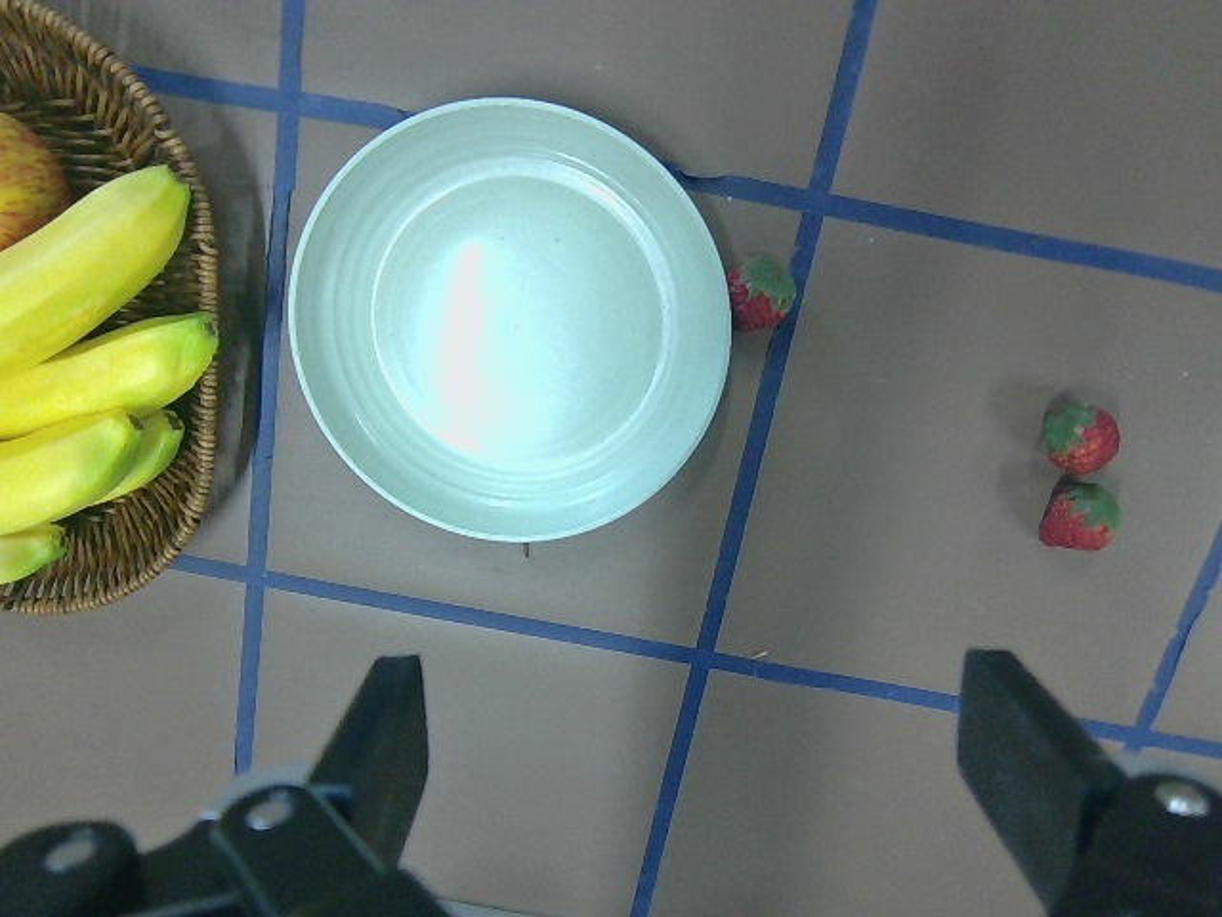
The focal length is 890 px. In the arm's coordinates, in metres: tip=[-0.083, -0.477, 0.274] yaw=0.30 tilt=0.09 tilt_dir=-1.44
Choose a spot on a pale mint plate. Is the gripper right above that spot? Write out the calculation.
Pale mint plate: at (510, 310)
Spot straight below the gripper: (671, 374)
Offset right in the image ≈ -0.074 m
Offset up in the image ≈ 0.029 m
Image right, in the arm's axes = (cos(yaw), sin(yaw)) = (cos(0.30), sin(0.30)) = (0.955, 0.296)
Image up, in the arm's axes = (-sin(yaw), cos(yaw)) = (-0.296, 0.955)
Move = offset right · image right + offset up · image up = -0.074 · (0.955, 0.296) + 0.029 · (-0.296, 0.955) = (-0.079, 0.006) m
New position = tip + move = (-0.083, -0.477) + (-0.079, 0.006) = (-0.162, -0.471) m
Distance to move = √((-0.079)² + 0.006²) = 0.079 m
Lined up (within 0.02 m)? 0.079 ≥ 0.02, so no
